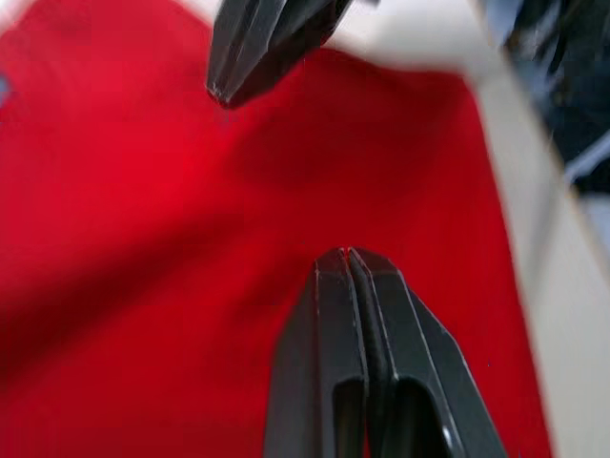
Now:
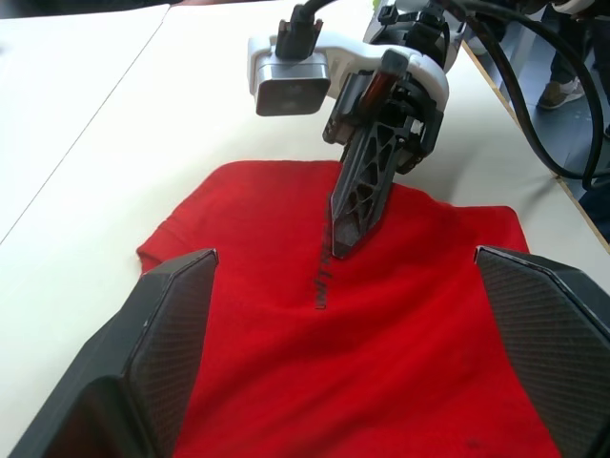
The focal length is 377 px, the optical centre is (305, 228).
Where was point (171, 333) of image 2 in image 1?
on the gripper
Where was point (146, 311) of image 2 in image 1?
on the gripper
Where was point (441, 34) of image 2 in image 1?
out of view
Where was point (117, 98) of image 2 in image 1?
out of view
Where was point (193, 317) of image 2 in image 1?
on the gripper
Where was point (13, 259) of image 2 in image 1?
out of view
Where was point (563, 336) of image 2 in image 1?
on the gripper
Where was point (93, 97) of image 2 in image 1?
out of view
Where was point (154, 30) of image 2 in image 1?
out of view
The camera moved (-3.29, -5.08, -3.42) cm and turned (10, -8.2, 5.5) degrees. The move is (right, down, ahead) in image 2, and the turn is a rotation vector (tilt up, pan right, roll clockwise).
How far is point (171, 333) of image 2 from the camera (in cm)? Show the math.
Same point in image 1: it moves with the camera, so can't triangulate
Depth by eye ≈ 6.9 cm
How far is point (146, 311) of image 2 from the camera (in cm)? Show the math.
Same point in image 1: it moves with the camera, so can't triangulate
Depth by eye ≈ 6.5 cm
